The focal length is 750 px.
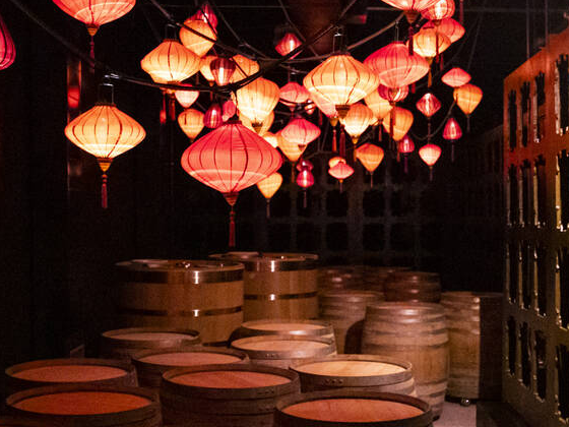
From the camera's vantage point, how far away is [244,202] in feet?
32.4

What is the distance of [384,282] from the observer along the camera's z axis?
6.81 meters

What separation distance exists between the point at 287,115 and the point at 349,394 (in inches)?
269

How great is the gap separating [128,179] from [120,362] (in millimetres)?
3930

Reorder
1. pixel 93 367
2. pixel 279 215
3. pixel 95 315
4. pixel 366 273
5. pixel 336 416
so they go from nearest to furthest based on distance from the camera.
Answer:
pixel 336 416
pixel 93 367
pixel 95 315
pixel 366 273
pixel 279 215

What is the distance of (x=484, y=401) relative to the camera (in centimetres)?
565

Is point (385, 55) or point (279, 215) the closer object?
point (385, 55)

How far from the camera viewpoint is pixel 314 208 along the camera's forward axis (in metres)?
9.84

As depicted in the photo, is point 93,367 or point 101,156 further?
point 101,156

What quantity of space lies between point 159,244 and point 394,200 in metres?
3.41

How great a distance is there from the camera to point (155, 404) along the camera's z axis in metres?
2.44

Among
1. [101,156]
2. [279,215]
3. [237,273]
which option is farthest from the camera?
[279,215]

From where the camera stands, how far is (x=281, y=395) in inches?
104

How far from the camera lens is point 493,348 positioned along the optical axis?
19.2ft

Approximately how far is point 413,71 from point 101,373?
9.06 feet

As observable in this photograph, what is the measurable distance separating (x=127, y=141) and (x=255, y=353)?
121 cm

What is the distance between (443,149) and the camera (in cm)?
1018

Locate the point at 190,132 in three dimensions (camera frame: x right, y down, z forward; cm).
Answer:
(-80, -68, 645)

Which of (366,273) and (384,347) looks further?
(366,273)

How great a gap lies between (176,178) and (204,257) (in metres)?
1.08

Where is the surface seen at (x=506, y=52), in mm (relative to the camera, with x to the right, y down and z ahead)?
(3057, -2211, 10406)

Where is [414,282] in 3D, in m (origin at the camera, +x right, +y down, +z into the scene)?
(1.14, 0.60, 6.59)

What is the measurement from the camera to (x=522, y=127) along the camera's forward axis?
16.4 feet
